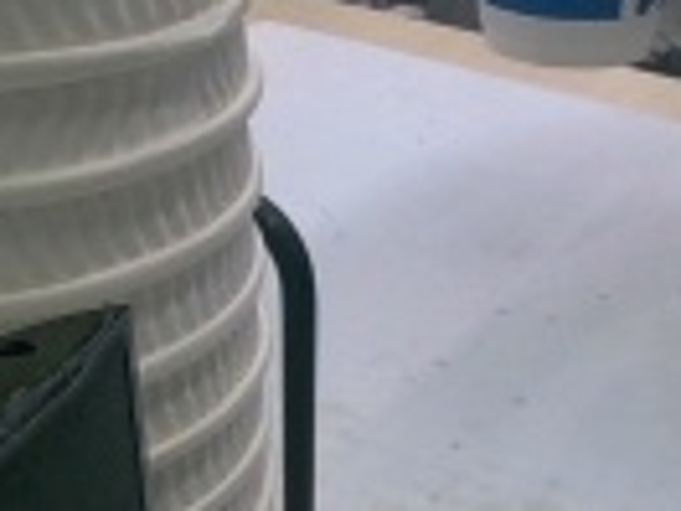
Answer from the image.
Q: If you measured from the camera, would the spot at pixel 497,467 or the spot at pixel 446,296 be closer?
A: the spot at pixel 497,467
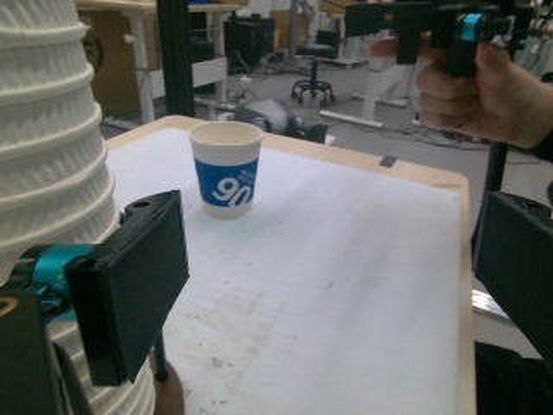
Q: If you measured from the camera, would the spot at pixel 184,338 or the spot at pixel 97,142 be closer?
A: the spot at pixel 97,142
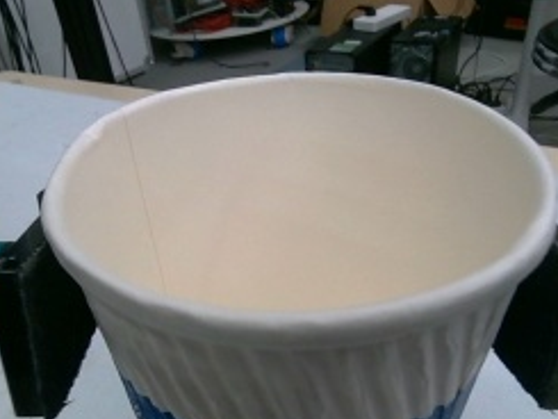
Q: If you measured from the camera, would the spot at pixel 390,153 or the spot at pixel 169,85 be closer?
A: the spot at pixel 390,153
